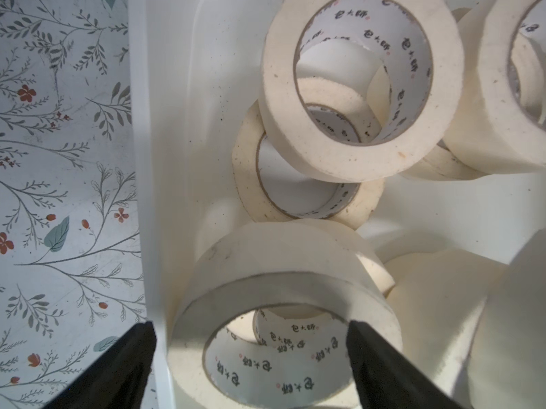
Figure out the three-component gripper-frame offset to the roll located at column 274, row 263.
0.4 inches right, 1.0 inches up and 0.5 inches forward in the hand's frame.
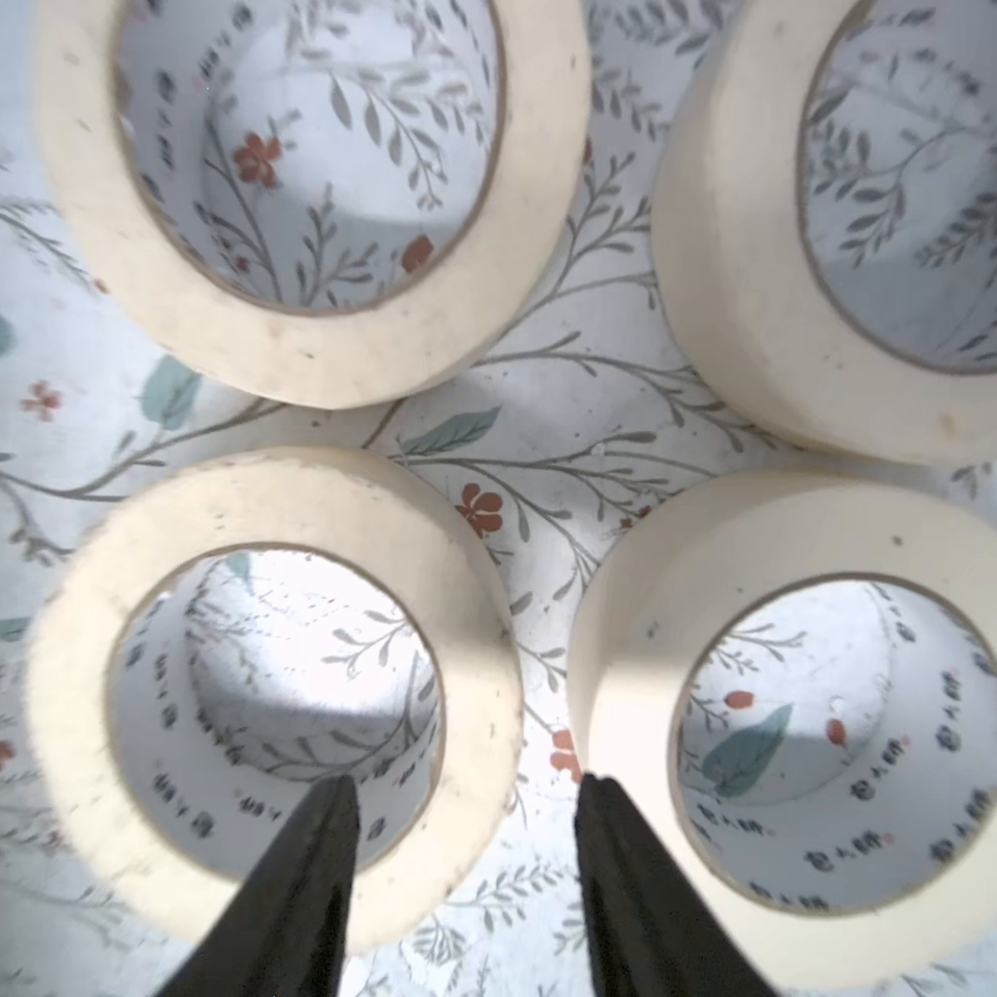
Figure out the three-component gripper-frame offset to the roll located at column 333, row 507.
1.3 inches left, 1.1 inches up and 1.9 inches forward in the hand's frame.
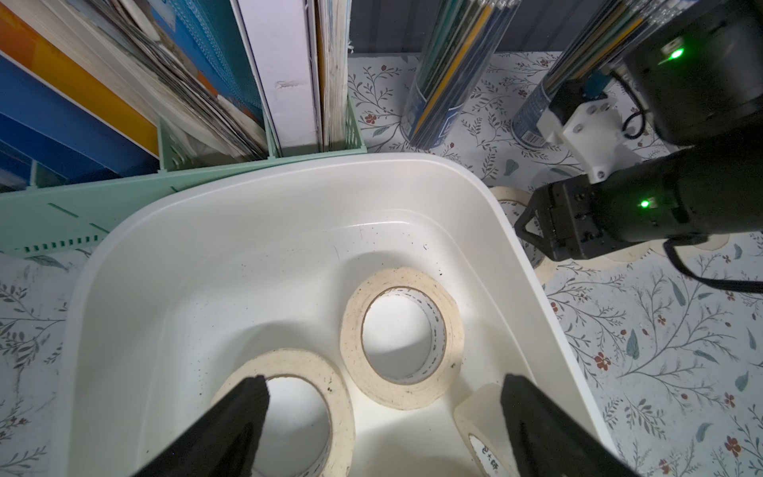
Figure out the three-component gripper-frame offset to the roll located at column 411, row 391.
1.0 inches right, 4.9 inches down and 3.4 inches forward in the hand's frame.
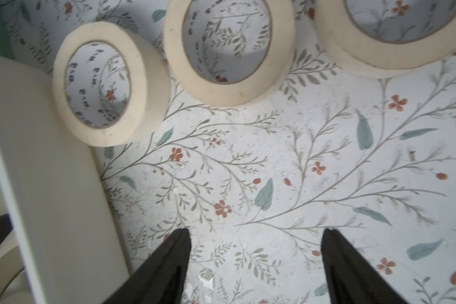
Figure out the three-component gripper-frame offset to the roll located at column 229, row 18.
1.2 inches left, 3.5 inches up and 6.6 inches forward in the hand's frame.
